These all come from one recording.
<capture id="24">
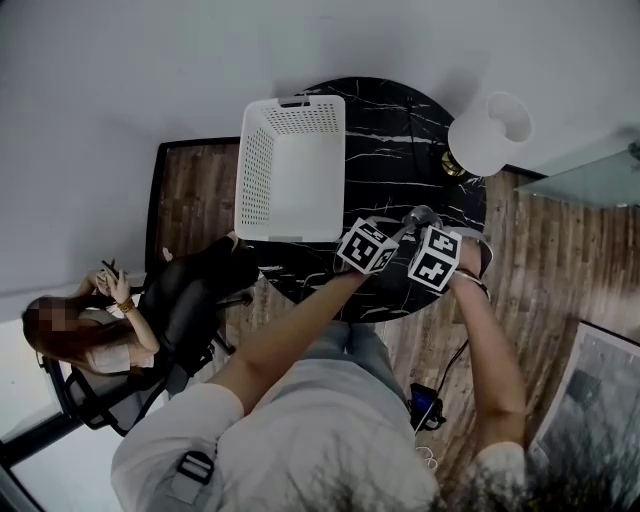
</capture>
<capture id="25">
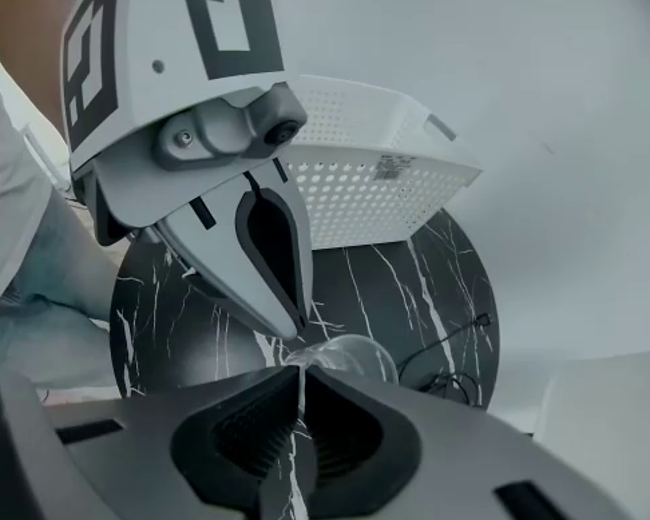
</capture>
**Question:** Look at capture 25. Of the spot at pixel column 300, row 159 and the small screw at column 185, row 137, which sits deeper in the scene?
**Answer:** Of the spot at pixel column 300, row 159 and the small screw at column 185, row 137, the one farther from the camera is the spot at pixel column 300, row 159.

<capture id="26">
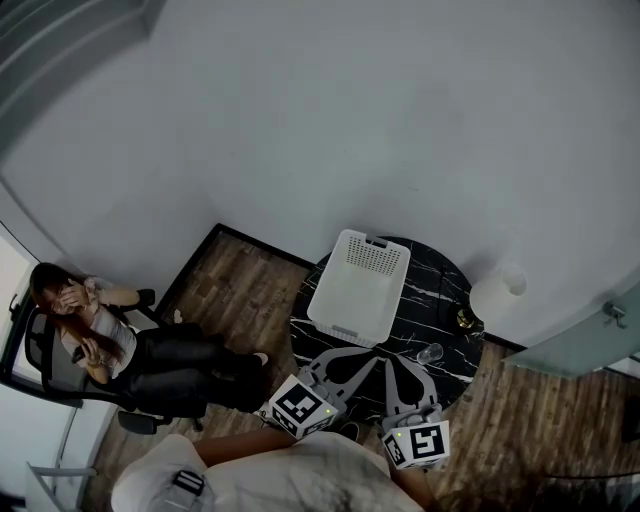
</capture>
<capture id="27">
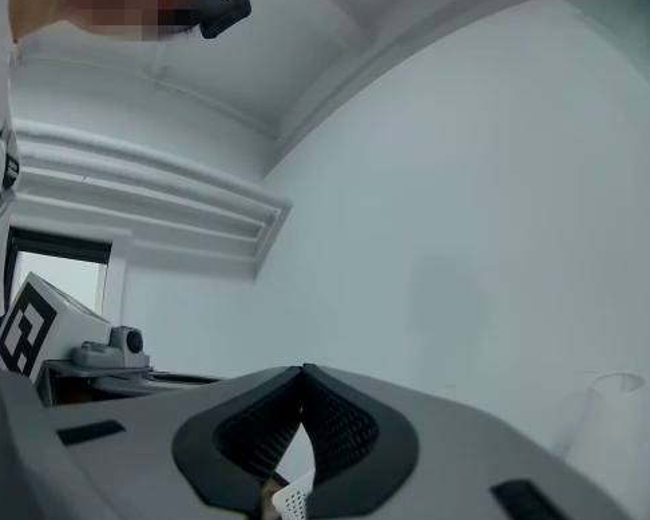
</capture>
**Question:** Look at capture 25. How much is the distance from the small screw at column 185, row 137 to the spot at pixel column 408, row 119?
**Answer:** Between the small screw at column 185, row 137 and the spot at pixel column 408, row 119, the distance is 45.2 cm.

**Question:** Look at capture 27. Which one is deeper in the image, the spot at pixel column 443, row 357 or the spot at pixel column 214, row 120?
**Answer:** Of the spot at pixel column 214, row 120 and the spot at pixel column 443, row 357, the more remote from the camera is the spot at pixel column 214, row 120.

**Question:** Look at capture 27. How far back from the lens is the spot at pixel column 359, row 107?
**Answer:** The distance from the camera to the spot at pixel column 359, row 107 is 101.7 cm.

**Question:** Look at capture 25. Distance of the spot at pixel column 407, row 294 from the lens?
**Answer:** The spot at pixel column 407, row 294 has a depth from the camera of 36.1 cm.

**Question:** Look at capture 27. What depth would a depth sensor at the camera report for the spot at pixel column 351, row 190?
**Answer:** The camera is separated from the spot at pixel column 351, row 190 by 98.3 cm.

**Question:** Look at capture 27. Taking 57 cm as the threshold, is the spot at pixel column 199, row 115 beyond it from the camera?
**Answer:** yep

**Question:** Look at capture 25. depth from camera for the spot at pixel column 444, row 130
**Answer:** In camera coordinates, the spot at pixel column 444, row 130 has a depth of 30.0 cm.

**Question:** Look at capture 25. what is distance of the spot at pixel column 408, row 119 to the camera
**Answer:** The z-distance from the camera to the spot at pixel column 408, row 119 is 36.7 cm.

